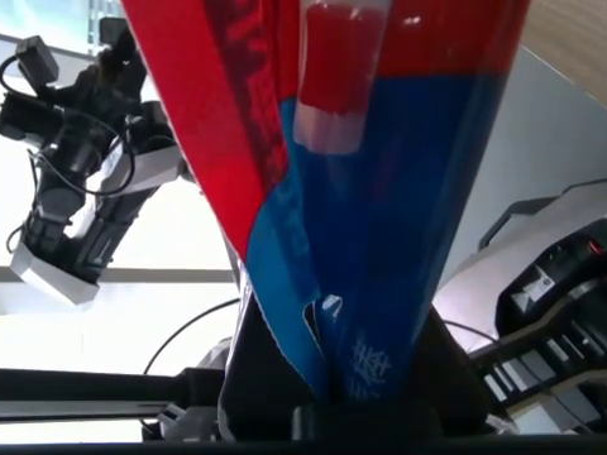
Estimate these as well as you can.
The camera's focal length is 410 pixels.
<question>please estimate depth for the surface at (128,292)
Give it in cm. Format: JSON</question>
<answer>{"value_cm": 174.8}</answer>
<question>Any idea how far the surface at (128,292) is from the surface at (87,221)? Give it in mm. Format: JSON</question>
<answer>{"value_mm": 1244}</answer>
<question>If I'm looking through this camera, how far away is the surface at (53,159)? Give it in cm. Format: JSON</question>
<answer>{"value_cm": 52.1}</answer>
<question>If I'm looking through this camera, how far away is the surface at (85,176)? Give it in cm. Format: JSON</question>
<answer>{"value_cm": 54.9}</answer>
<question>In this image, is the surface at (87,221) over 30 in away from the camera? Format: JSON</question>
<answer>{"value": false}</answer>
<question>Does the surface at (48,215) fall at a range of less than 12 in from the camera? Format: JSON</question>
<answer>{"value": false}</answer>
